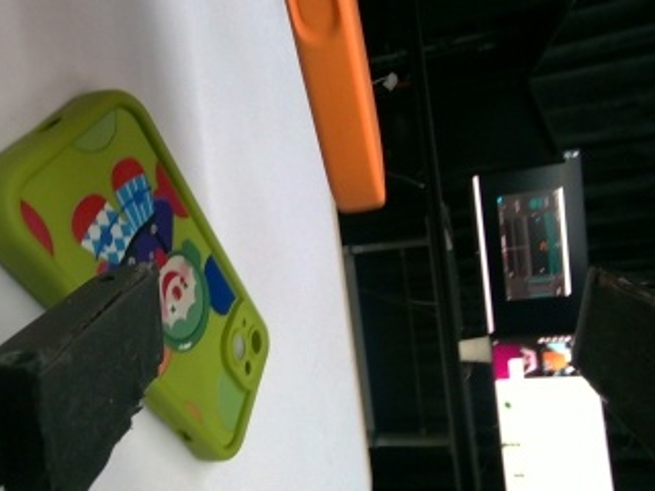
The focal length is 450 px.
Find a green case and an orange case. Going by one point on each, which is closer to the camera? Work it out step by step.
Green case: pixel (105, 205), depth ≈ 14.4 cm
Orange case: pixel (340, 101), depth ≈ 8.8 cm
Comparison: 8.8 < 14.4
Closer to the camera: orange case
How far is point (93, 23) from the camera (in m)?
0.162
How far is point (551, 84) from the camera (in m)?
1.636
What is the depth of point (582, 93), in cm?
161.4
